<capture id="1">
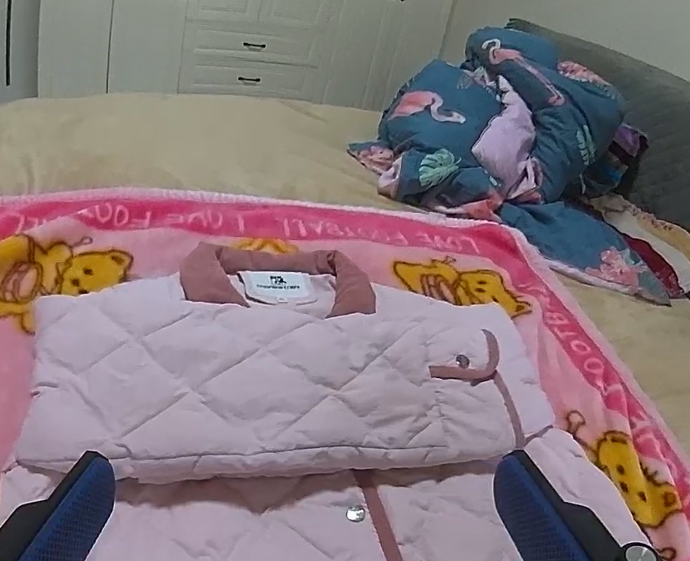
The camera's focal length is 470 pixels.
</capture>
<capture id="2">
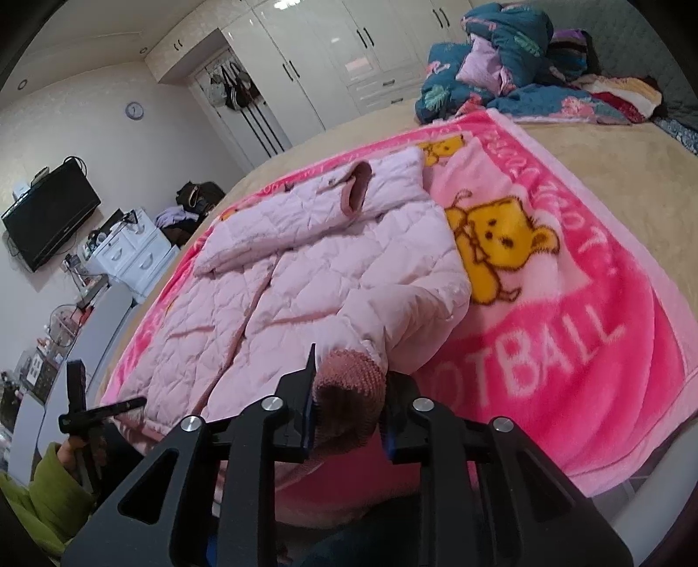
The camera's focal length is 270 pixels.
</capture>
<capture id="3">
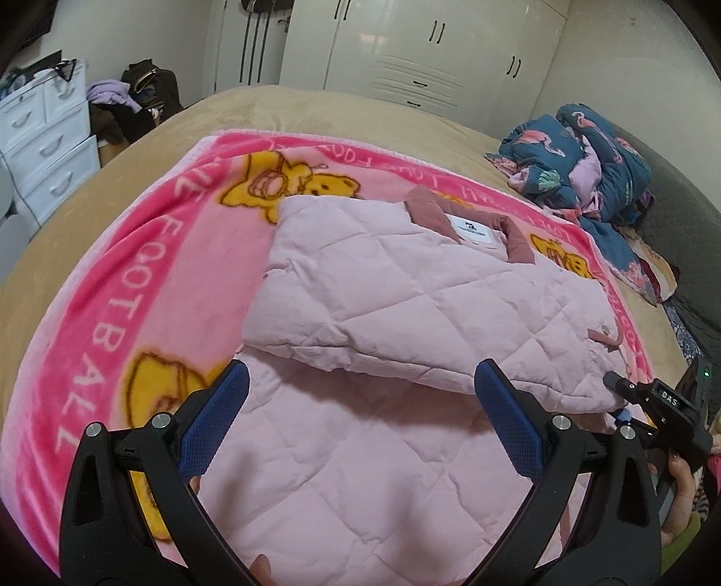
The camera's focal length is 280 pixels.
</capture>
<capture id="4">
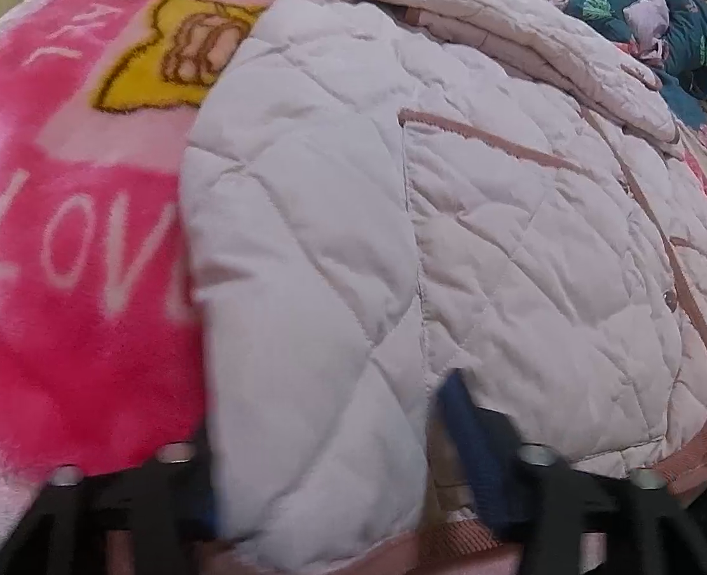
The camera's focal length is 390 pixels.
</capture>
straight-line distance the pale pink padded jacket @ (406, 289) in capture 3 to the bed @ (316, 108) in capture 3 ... 96 centimeters
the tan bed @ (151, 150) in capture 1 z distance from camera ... 98 centimeters
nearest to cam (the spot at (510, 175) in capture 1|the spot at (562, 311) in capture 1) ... the spot at (562, 311) in capture 1
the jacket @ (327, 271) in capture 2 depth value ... 33 centimeters
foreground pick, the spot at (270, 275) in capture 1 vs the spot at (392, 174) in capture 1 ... the spot at (270, 275) in capture 1
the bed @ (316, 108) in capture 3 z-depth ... 88 centimeters
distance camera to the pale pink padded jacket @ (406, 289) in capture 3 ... 23 centimeters
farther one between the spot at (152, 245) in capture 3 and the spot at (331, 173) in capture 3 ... the spot at (331, 173) in capture 3
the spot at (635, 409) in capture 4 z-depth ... 14 centimeters
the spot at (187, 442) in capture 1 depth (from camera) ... 30 centimeters
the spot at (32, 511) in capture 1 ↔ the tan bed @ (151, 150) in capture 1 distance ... 105 centimeters
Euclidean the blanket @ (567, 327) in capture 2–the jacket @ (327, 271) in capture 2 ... 27 centimeters
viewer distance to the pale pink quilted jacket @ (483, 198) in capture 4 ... 16 centimeters
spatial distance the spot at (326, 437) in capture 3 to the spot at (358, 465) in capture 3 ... 3 centimeters
